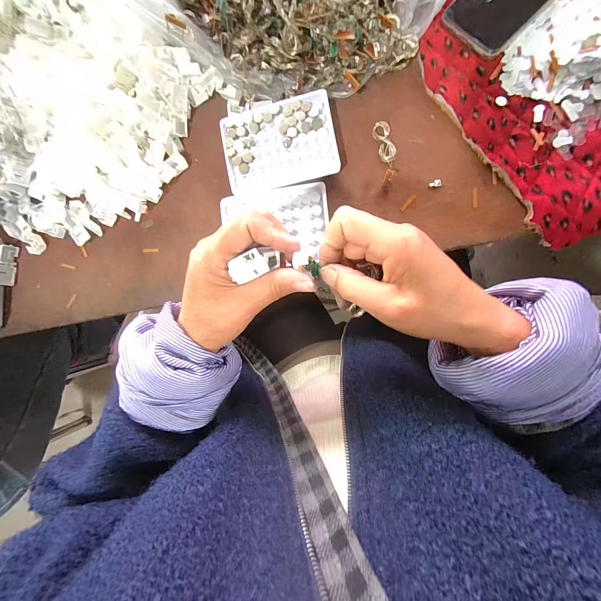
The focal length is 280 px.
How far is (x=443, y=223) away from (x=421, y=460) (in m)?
0.248

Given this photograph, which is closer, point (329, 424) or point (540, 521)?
point (540, 521)

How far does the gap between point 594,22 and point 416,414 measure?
16.86 inches

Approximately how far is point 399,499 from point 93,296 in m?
0.420

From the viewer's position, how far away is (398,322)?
183 millimetres

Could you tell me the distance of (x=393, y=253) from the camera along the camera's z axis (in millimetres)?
177

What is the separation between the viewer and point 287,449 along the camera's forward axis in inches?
9.74

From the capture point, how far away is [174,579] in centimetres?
15.5

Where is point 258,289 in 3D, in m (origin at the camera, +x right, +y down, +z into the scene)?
(-0.032, -0.008, 0.210)

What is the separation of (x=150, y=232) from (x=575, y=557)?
1.517 feet

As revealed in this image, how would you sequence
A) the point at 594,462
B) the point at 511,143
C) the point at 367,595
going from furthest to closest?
1. the point at 511,143
2. the point at 594,462
3. the point at 367,595

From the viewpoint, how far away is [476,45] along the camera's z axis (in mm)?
308

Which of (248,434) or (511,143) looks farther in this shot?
(511,143)

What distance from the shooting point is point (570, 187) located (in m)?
0.290

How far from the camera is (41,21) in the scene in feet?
1.198

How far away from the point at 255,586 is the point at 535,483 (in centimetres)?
17.7

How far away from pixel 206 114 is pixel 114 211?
0.173 m

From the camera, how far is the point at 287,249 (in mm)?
210

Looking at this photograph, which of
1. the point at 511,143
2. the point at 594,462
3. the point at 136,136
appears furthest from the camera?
the point at 136,136

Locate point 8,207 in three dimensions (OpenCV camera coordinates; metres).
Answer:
(-0.399, -0.127, 0.378)

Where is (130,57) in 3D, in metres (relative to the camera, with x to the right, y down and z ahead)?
(-0.201, -0.288, 0.327)

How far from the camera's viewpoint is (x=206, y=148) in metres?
0.360

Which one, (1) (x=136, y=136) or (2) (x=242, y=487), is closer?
(2) (x=242, y=487)
